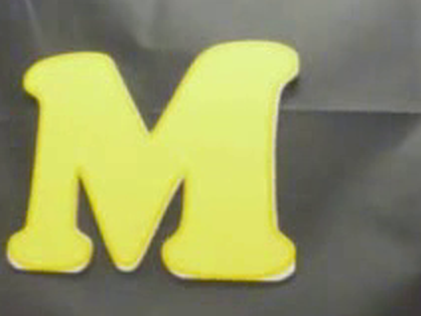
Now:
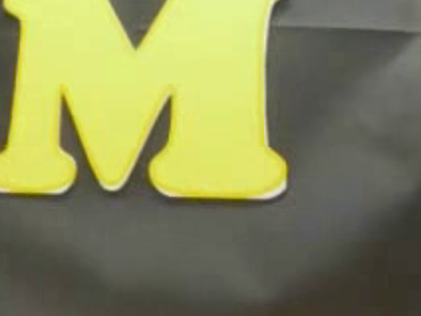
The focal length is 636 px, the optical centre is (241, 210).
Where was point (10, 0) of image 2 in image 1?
[30, 82]
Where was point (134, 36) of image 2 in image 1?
[148, 120]
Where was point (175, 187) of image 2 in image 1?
[188, 269]
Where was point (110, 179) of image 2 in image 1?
[124, 260]
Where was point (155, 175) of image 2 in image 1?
[169, 257]
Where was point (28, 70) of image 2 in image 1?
[47, 152]
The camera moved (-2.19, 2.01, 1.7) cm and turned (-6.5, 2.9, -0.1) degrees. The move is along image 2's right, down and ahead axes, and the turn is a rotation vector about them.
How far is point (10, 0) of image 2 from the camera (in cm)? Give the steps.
In image 1: (30, 82)
Lens distortion: too large to triangulate
Estimated depth: about 74.3 cm
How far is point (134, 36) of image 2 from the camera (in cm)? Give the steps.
In image 1: (148, 120)
Lens distortion: too large to triangulate
Estimated depth: about 71.5 cm
